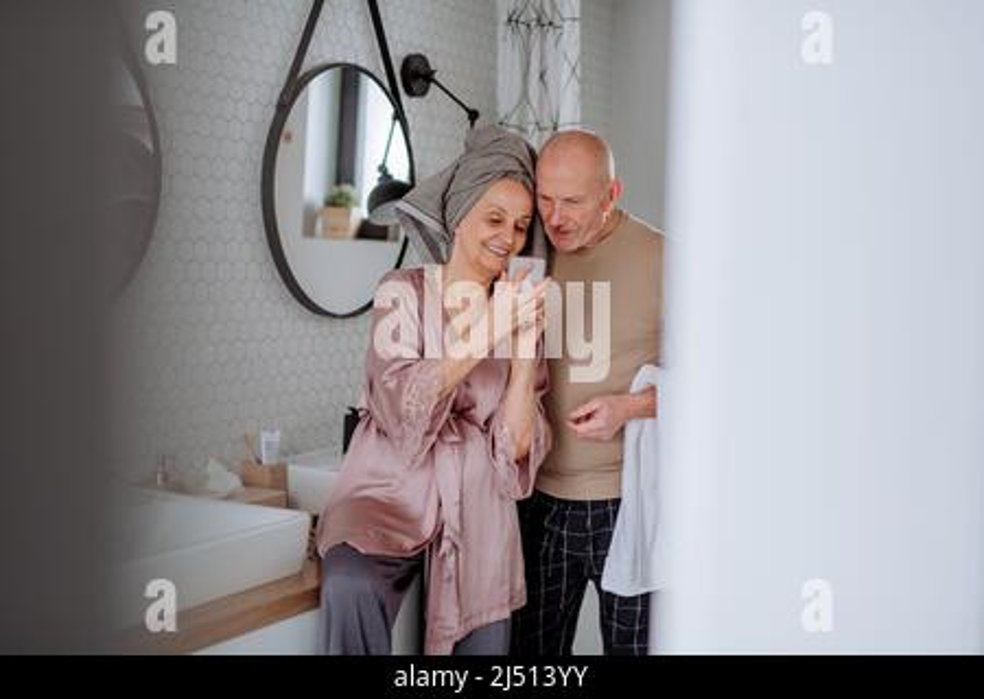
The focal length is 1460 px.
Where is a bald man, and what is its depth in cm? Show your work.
Location: (591, 407)
Endpoints: (569, 652), (600, 140)
Size in pixels = sqrt((600 - 569)**2 + (652 - 140)**2) = 513 px
Real size ~ 122.1 cm
Distance from the camera = focal length * real size / size in pixels = 1460 * 122.1 / 513 = 347.5 cm
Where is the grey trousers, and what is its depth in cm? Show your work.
Location: (379, 606)
Endpoints: (322, 586), (508, 647)
Size in pixels = sqrt((508 - 322)**2 + (647 - 586)**2) = 196 px
Real size ~ 44.7 cm
Distance from the camera = focal length * real size / size in pixels = 1460 * 44.7 / 196 = 333.0 cm
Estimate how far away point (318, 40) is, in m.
3.34
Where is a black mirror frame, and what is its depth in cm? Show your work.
Location: (156, 153)
Endpoints: (116, 7), (125, 289)
Size in pixels = sqrt((125 - 116)**2 + (289 - 7)**2) = 282 px
Real size ~ 56.6 cm
Distance from the camera = focal length * real size / size in pixels = 1460 * 56.6 / 282 = 293.0 cm
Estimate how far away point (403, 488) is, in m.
3.39
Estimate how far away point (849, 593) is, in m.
3.42
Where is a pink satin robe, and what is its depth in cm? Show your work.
Location: (436, 475)
Endpoints: (401, 274), (462, 636)
Size in pixels = sqrt((462 - 401)**2 + (636 - 274)**2) = 367 px
Real size ~ 85.9 cm
Distance from the camera = focal length * real size / size in pixels = 1460 * 85.9 / 367 = 341.7 cm
